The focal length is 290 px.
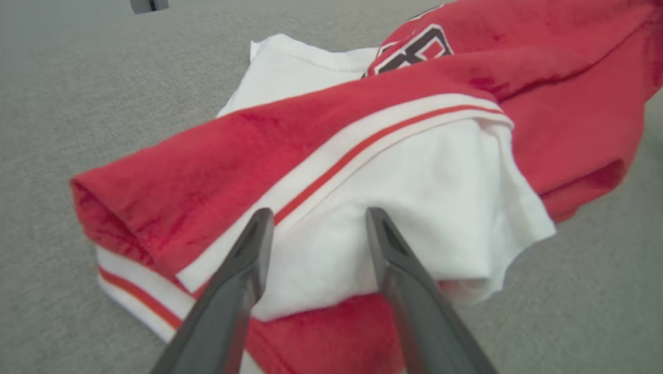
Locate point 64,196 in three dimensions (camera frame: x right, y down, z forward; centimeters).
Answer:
(-12.4, 0.4, 12.6)

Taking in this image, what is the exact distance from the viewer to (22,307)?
9.7 cm

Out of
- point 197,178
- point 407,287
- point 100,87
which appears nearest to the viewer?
point 407,287

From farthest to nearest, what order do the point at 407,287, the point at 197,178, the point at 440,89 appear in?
the point at 440,89
the point at 197,178
the point at 407,287

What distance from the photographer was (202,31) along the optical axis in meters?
0.240

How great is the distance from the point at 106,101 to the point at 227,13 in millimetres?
158

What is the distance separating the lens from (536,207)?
11.4cm

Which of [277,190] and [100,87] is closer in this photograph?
[277,190]

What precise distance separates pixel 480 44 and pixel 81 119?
24.3 centimetres

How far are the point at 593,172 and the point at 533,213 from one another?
75 mm

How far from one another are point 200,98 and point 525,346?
224 mm

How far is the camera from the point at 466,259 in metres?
0.089

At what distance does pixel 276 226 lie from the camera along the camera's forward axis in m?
0.111

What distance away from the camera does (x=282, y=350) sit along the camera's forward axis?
9.9 centimetres

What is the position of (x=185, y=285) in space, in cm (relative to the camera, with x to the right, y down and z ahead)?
(-5.2, 3.5, 9.9)

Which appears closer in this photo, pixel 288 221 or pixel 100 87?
pixel 288 221

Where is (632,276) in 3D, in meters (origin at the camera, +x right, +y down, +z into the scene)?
(0.183, 0.054, 0.163)

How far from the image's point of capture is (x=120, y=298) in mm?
101

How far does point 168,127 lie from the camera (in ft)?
0.529

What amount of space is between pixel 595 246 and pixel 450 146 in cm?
14.4

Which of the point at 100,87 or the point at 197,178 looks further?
the point at 100,87

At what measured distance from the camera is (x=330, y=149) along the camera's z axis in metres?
0.119
